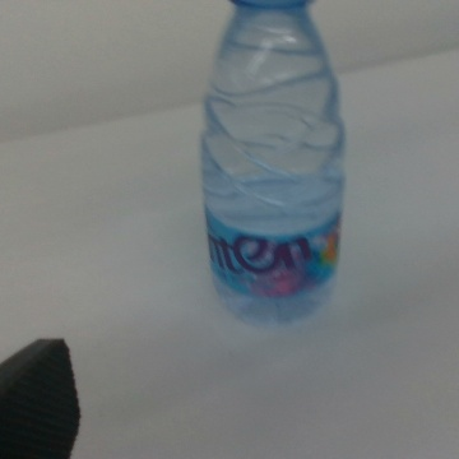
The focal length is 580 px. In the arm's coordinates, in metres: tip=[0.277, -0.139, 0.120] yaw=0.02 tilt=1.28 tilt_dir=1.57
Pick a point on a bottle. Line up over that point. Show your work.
Bottle: pixel (265, 171)
Spot straight below the gripper: below the image
Gap right in the image ~ -0.006 m
Gap up in the image ~ 0.122 m
Image right, in the arm's axes = (cos(yaw), sin(yaw)) = (cos(0.02), sin(0.02)) = (1.000, 0.020)
Image up, in the arm's axes = (-sin(yaw), cos(yaw)) = (-0.020, 1.000)
Move = gap right * image right + gap up * image up = -0.006 * (1.000, 0.020) + 0.122 * (-0.020, 1.000) = (-0.008, 0.122) m
Goal = tip + move = (0.277, -0.139) + (-0.008, 0.122) = (0.269, -0.017) m
Distance to move = sqrt((-0.008)**2 + 0.122**2) = 0.122 m
Lined up before moving (within 0.02 m)? 0.122 >= 0.02, so no
